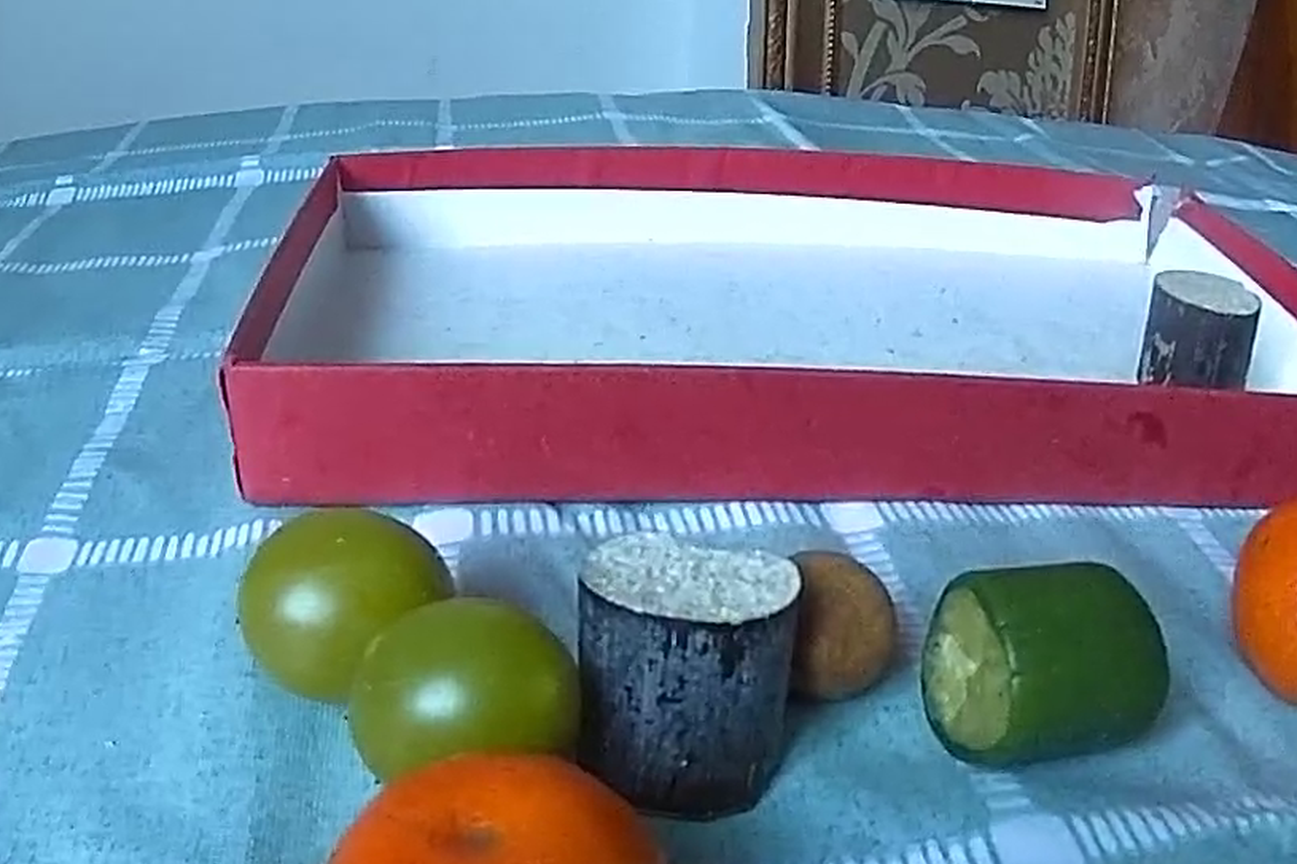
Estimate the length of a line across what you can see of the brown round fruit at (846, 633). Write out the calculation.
True size ≈ 2.5 cm
Opposite edges: (846, 554), (846, 700)
Apparent size = 700 - 554 = 146 px
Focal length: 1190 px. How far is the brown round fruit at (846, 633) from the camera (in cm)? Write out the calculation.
Depth = focal length · true size / apparent size = 1190 · 2.5 / 146 = 20.4 cm
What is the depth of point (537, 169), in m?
0.398
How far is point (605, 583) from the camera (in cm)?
18.3
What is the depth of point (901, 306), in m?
0.362
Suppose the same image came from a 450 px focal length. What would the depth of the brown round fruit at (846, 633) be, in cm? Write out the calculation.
Depth = focal length · true size / apparent size = 450 · 2.5 / 146 = 7.7 cm
